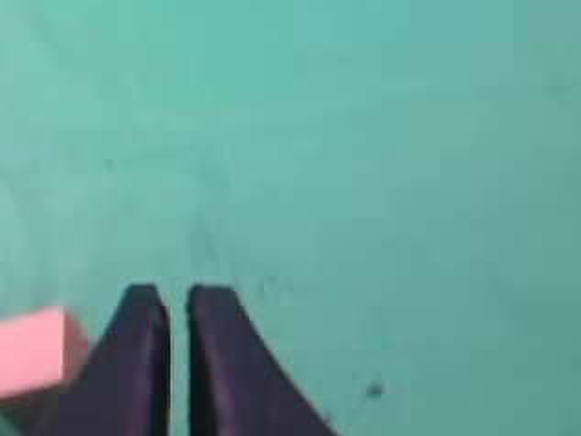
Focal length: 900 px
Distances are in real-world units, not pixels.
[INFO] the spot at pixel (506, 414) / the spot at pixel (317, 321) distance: 6 centimetres.
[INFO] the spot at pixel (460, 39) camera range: 35 centimetres.
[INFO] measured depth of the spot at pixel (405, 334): 30 centimetres.
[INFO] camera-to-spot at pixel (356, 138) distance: 34 centimetres.
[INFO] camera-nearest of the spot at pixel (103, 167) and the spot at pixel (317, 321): The spot at pixel (317, 321).
